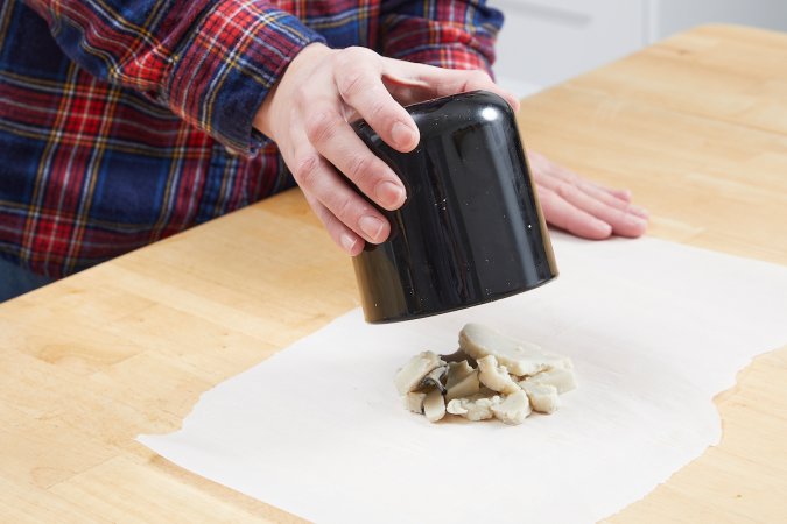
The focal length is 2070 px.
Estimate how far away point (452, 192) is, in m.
0.93
